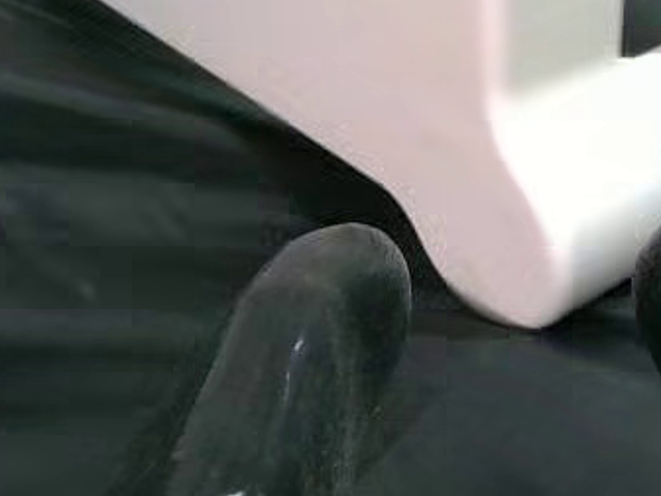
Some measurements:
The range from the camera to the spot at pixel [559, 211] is 17 centimeters.
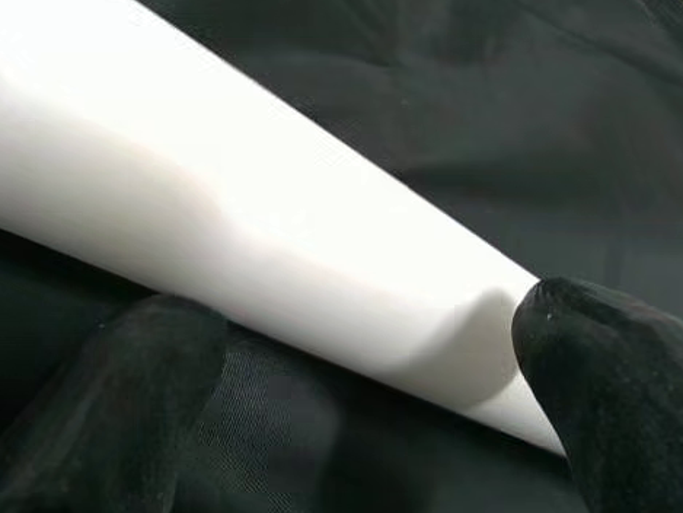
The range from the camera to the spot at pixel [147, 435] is 7 centimeters.
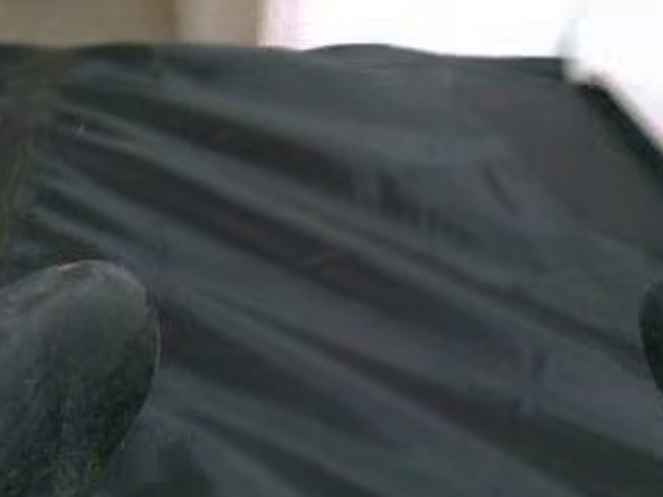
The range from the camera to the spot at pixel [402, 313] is 32 centimeters.
